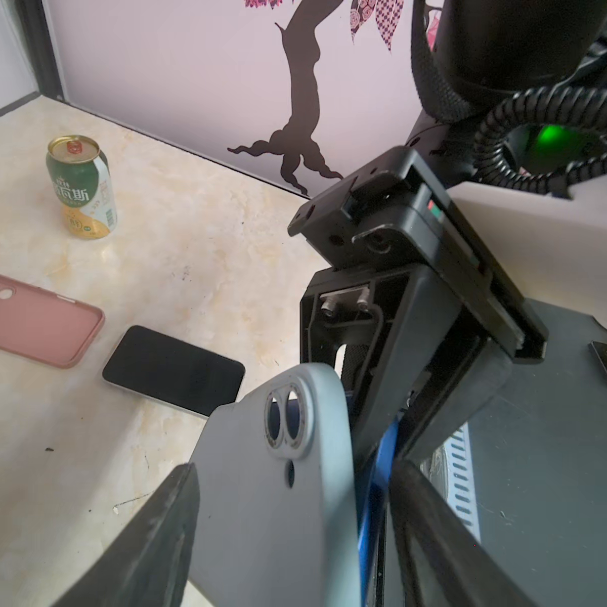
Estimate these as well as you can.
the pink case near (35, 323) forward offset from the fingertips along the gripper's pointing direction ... 10.5 inches
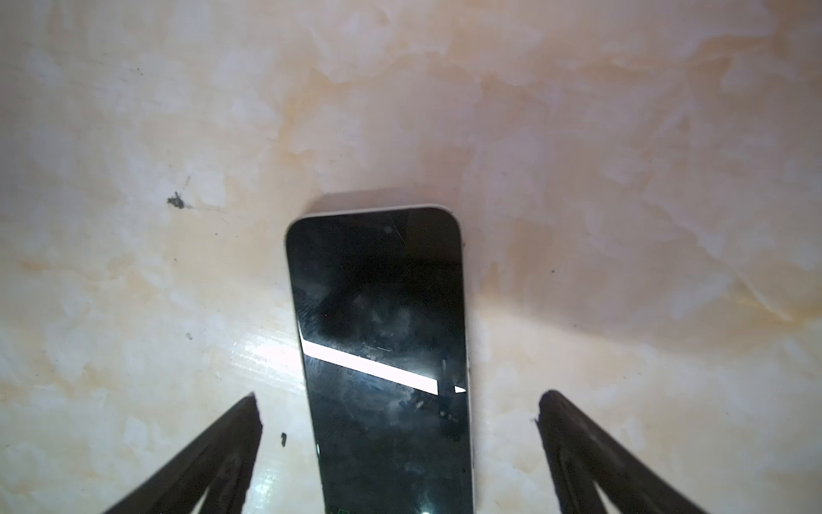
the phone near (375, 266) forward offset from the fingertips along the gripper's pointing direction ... 1.4 inches
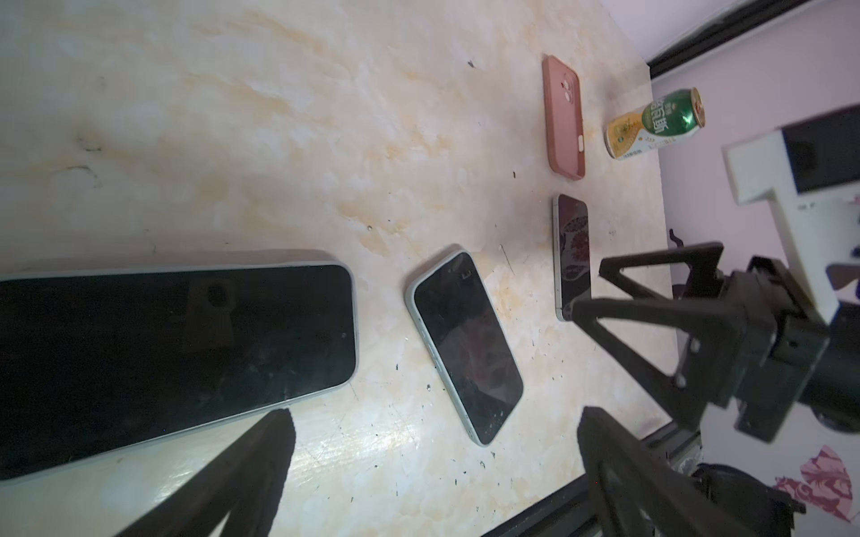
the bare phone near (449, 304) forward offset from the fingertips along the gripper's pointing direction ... 5.5 inches
